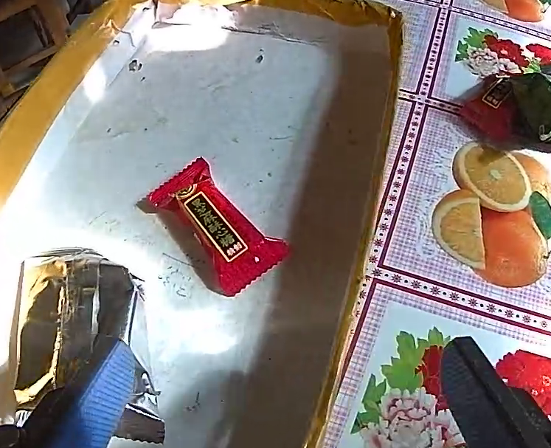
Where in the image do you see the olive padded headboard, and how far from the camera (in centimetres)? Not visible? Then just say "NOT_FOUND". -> NOT_FOUND
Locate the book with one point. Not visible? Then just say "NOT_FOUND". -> NOT_FOUND
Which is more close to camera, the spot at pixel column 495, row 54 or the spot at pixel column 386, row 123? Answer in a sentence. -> Of the spot at pixel column 495, row 54 and the spot at pixel column 386, row 123, nearest the camera position is the spot at pixel column 386, row 123.
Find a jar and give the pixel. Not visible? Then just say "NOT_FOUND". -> NOT_FOUND
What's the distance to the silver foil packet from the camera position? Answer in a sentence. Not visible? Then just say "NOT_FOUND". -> The distance from the camera to the silver foil packet is 17.8 cm.
